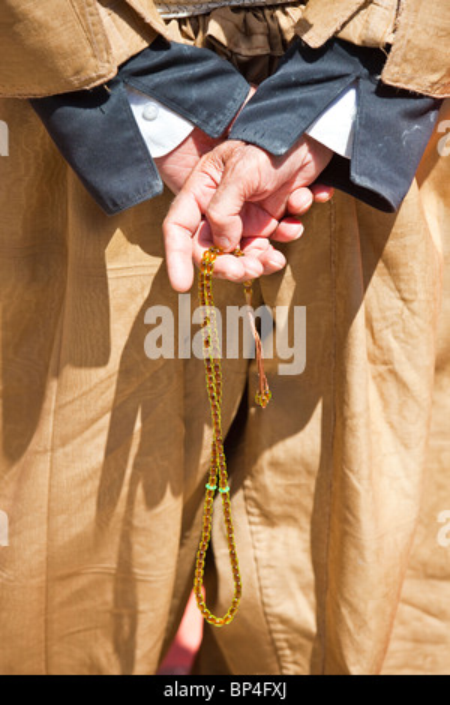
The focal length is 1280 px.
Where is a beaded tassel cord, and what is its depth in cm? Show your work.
Position in the image: (218, 440)
Edge pixels: (218, 251), (218, 626)
Size in pixels = 626 - 251 = 375 px
Physical size ≈ 26.0 cm
Distance from the camera = focal length * physical size / size in pixels = 1280 * 26.0 / 375 = 88.7 cm
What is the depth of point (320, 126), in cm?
83.3
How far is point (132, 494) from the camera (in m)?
0.965
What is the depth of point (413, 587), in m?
1.062
